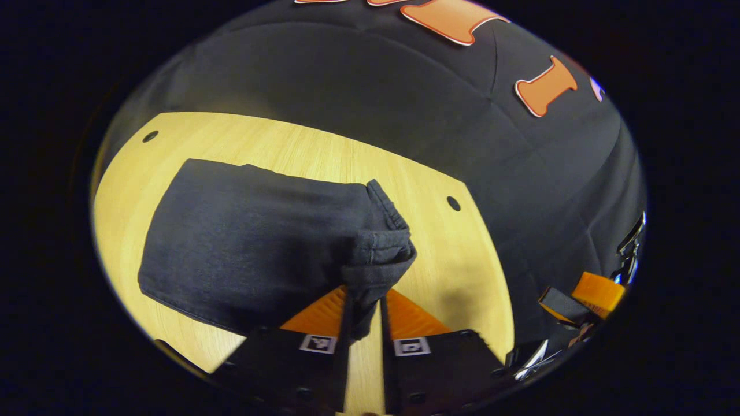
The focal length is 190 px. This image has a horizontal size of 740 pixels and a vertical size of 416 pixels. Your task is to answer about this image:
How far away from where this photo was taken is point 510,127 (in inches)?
11.78

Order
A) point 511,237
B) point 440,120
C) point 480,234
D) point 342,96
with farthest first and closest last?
point 511,237 > point 480,234 > point 440,120 > point 342,96

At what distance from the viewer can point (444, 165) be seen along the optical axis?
53.2 centimetres

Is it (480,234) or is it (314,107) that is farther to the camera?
(480,234)

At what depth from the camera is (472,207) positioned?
1.734ft

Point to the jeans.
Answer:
[254,242]

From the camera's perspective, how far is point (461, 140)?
41.9 cm

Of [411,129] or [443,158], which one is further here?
[443,158]

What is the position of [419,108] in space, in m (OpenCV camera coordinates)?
(0.118, -0.271, 0.356)

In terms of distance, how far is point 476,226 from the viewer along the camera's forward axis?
474mm

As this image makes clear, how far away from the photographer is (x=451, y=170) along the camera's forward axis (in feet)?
1.79

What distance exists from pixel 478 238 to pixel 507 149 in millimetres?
292

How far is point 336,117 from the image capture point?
0.39m

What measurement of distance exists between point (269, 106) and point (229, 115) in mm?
130

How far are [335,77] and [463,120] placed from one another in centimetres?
31.1

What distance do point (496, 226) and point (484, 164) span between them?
0.932 ft

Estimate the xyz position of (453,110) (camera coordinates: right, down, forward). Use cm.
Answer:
(19.6, -26.5, 33.4)

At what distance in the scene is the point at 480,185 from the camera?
557 millimetres
